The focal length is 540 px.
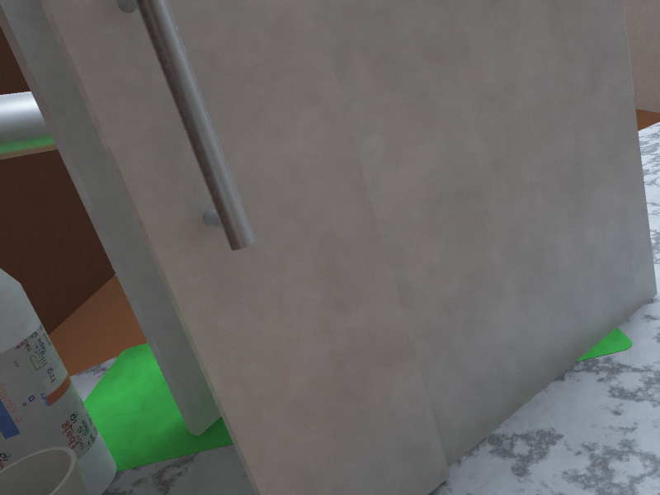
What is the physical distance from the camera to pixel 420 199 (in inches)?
12.77

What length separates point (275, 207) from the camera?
26.5 cm

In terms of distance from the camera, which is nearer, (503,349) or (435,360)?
(435,360)

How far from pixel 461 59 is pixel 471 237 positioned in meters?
0.111

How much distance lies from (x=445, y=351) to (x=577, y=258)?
0.475ft

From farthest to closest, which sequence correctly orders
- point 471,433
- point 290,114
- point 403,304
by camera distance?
point 471,433 > point 403,304 > point 290,114

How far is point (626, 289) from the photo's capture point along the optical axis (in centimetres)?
45.6

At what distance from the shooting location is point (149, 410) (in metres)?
0.562

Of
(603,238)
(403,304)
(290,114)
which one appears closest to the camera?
(290,114)

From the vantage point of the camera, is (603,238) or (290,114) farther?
(603,238)

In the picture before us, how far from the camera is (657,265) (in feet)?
1.736

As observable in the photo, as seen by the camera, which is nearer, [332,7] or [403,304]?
[332,7]

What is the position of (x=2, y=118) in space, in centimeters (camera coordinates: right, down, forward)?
(-32.2, -12.7, 52.5)

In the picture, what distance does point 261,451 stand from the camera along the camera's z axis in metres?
0.277

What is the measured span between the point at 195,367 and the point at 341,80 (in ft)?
1.010

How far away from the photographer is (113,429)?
548 mm

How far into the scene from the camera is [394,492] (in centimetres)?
33.0

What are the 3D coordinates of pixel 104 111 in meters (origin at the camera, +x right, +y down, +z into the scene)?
(-0.093, -0.056, 0.220)

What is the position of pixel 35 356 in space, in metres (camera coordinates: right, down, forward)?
(-0.230, 0.085, 0.417)

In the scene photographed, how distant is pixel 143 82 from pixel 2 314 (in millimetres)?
268

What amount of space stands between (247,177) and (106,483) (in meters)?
0.347

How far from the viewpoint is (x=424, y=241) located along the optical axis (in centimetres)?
33.0

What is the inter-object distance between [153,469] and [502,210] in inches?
14.20
